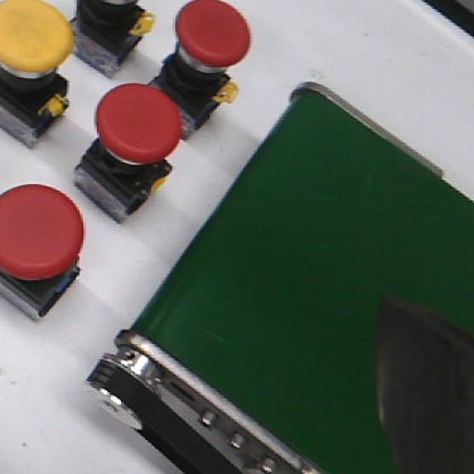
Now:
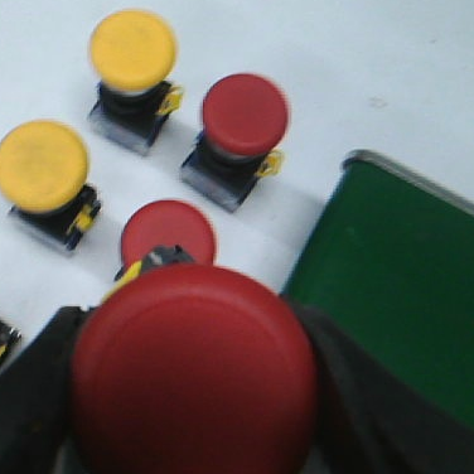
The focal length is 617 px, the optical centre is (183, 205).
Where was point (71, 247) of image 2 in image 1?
[36, 135]
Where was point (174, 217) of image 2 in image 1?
[147, 99]
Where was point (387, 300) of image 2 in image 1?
[314, 196]
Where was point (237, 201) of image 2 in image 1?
[194, 123]
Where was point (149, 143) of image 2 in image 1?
[118, 61]
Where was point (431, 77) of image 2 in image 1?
[362, 63]
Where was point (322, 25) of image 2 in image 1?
[277, 4]
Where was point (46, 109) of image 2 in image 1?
hidden
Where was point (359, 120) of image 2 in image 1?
hidden
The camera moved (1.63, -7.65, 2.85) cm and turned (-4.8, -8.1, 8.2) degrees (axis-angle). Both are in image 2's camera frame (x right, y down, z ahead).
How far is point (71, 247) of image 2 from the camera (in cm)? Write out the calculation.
Match in image 1: (36, 135)
Lens distortion: small
Without the rotation = (36, 135) rotated by (4.8, 8.1, -8.2) degrees = (112, 100)
Disparity in y = 100 - 247 = -147 px
Pixels from centre = 100 - 205 = -105 px
Depth = (focal length * move down - pixels from centre * move ahead) / disparity = (617 * (-7.65) - (-105) * 2.85) / (-147) = (-4720.05 - (-299.25)) / (-147) = -4420.8 / (-147) = 30.1 cm
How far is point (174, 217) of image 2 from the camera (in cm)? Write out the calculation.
Match in image 1: (147, 99)
Lens distortion: small
Without the rotation = (147, 99) rotated by (4.8, 8.1, -8.2) degrees = (215, 45)
Disparity in y = 45 - 217 = -172 px
Pixels from centre = 45 - 205 = -160 px
Depth = (focal length * move down - pixels from centre * move ahead) / disparity = (617 * (-7.65) - (-160) * 2.85) / (-172) = (-4720.05 - (-456)) / (-172) = -4264.05 / (-172) = 24.8 cm
